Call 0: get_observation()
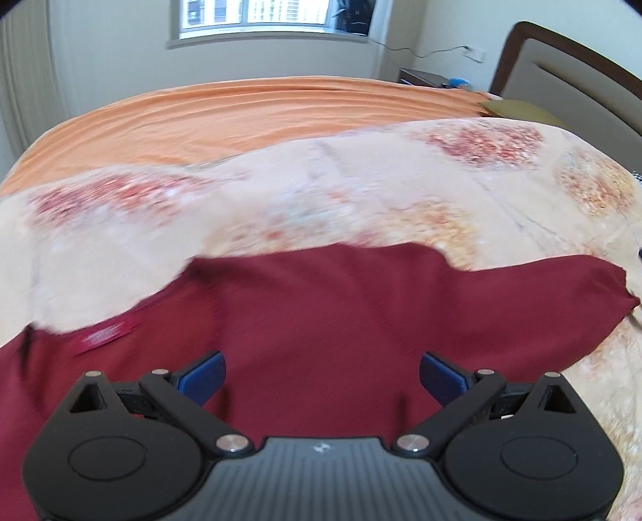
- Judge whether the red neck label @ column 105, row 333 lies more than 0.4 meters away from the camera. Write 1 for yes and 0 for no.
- 0
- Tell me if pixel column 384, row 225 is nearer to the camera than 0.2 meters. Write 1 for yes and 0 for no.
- 0
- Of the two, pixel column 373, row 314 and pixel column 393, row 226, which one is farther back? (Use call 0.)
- pixel column 393, row 226
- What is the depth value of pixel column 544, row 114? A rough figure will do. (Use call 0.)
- 0.95 meters
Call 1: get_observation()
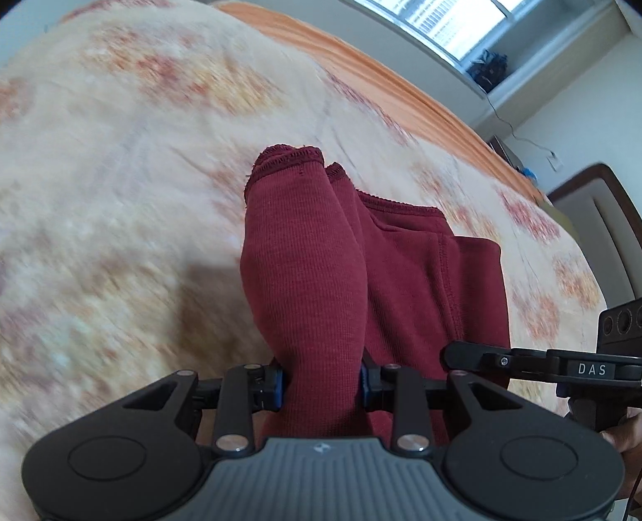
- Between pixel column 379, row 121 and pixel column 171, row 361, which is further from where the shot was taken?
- pixel column 379, row 121
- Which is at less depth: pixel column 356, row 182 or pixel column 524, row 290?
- pixel column 356, row 182
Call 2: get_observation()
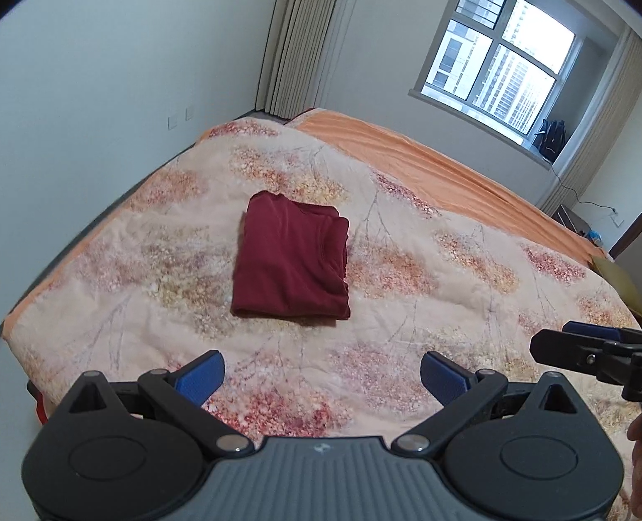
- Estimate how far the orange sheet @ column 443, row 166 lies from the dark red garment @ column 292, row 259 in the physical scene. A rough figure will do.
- 1.20 meters
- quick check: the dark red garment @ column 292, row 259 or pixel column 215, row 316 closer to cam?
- pixel column 215, row 316
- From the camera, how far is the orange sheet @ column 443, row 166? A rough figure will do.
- 1.42 meters
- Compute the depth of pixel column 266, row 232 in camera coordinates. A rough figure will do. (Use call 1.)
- 0.14 meters
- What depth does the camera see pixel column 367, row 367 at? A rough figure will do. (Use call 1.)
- 0.11 meters
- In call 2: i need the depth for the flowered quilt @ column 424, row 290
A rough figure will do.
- 0.64 meters
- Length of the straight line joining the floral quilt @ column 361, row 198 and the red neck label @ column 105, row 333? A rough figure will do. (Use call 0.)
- 0.28 meters
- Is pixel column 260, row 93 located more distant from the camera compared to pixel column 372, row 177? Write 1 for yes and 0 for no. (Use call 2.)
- 1
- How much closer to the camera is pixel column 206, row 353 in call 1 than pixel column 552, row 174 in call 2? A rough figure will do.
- 2.02 meters
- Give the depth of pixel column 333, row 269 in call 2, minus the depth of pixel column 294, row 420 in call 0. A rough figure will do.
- 0.39 meters
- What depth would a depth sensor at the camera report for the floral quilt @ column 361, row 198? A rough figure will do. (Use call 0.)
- 0.33 meters
